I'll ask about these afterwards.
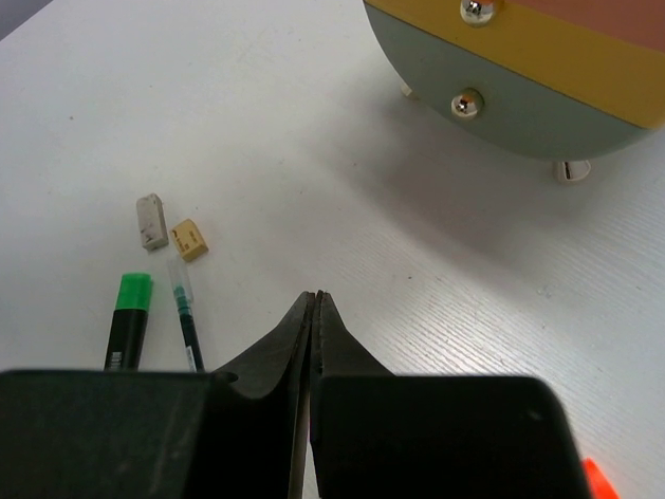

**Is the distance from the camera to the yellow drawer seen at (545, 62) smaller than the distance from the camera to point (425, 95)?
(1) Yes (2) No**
(1) Yes

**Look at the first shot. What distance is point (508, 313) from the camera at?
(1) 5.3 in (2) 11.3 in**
(2) 11.3 in

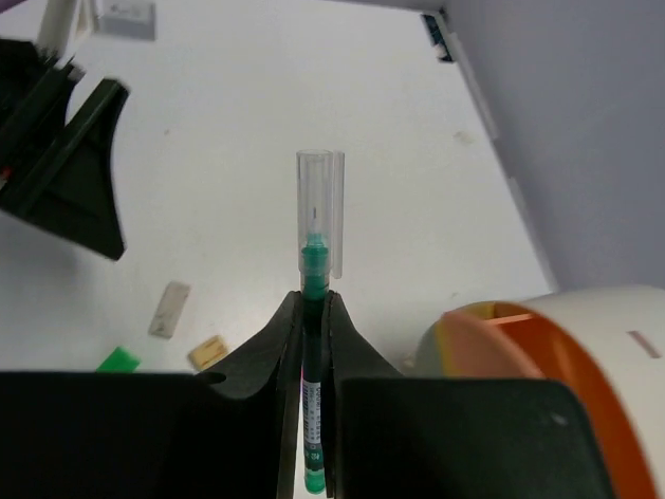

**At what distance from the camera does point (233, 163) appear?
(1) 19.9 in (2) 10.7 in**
(1) 19.9 in

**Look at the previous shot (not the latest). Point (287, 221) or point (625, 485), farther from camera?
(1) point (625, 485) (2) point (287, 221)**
(2) point (287, 221)

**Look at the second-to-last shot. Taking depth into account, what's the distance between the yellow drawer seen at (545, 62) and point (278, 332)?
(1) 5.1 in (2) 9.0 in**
(2) 9.0 in

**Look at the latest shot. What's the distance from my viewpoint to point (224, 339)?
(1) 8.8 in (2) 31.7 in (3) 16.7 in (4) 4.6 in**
(3) 16.7 in

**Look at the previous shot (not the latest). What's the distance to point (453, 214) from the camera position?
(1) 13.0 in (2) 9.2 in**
(1) 13.0 in

